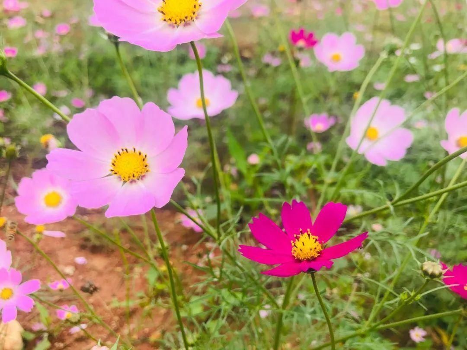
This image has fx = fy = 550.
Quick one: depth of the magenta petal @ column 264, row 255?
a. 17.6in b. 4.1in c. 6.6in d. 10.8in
d
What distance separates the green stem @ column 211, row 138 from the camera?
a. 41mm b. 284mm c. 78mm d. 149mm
b
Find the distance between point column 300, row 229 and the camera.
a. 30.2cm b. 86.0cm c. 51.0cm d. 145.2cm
a
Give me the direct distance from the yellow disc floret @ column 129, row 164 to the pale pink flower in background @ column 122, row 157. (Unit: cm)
0.8cm
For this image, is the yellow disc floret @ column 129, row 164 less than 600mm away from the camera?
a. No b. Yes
b
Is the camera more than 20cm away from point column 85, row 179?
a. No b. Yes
b
